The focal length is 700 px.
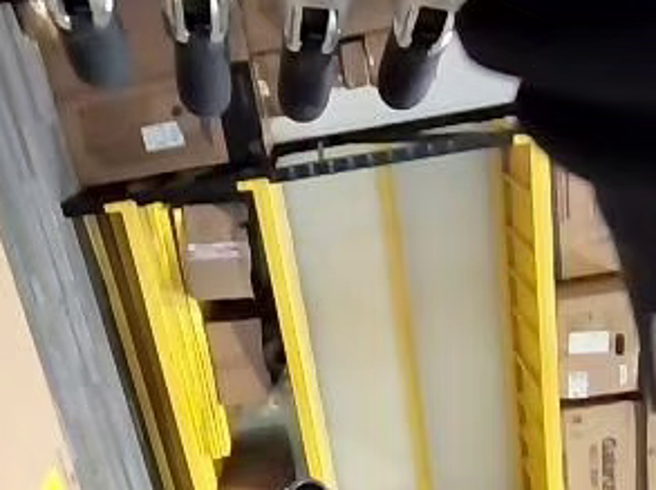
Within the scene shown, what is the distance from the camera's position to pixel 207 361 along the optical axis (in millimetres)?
1936

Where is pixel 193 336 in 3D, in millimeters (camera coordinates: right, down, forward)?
(-369, 252, 1875)

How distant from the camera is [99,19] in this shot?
166 millimetres

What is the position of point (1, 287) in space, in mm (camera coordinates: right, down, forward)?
(-228, 30, 473)

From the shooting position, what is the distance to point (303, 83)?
19.5cm

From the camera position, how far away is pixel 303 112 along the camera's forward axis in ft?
0.682

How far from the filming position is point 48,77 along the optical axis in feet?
5.364

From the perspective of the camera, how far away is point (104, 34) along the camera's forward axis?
0.565ft

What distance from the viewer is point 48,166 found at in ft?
5.250

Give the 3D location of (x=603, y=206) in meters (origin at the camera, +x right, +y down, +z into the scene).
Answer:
(0.040, -0.005, 0.106)

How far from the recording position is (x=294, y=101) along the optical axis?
20.4 cm

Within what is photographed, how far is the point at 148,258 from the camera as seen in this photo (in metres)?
1.706
